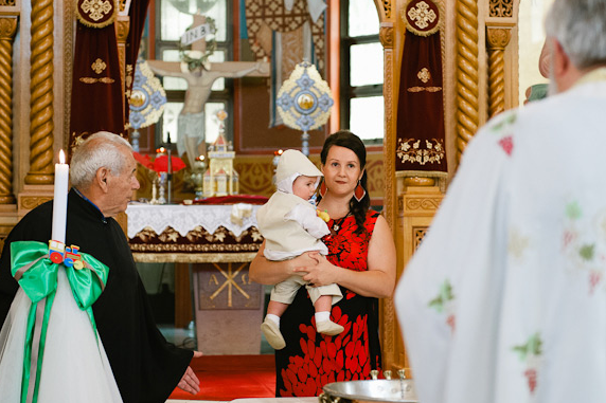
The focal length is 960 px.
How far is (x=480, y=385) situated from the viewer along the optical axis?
1.71m

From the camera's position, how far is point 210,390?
6.68 m

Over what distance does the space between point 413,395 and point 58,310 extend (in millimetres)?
1108

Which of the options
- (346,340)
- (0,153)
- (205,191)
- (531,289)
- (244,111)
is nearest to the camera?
(531,289)

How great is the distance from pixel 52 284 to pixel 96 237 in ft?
1.45

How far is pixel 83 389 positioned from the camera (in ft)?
9.11

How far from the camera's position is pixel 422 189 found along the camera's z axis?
700 cm

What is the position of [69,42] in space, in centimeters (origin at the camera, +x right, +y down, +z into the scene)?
(-170, -116, 700)

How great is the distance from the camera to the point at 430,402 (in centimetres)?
176

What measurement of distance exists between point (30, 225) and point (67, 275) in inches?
14.4

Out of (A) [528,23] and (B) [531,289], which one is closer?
(B) [531,289]

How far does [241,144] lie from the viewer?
1147 cm

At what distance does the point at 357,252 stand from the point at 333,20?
826 centimetres

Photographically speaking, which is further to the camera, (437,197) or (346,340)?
(437,197)

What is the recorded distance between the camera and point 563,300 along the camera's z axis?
5.52 feet

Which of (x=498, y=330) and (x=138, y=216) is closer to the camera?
(x=498, y=330)

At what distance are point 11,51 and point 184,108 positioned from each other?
4.45 meters

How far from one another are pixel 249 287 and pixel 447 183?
1797 mm

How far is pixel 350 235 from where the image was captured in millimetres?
3631

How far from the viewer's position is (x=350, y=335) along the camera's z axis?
353cm

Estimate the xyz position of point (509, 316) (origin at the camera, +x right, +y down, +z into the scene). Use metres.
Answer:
(0.36, 0.20, 1.66)

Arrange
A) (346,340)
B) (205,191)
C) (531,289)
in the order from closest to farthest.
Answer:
(531,289) < (346,340) < (205,191)

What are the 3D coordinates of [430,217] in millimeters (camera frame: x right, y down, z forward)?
(943, 117, 7043)
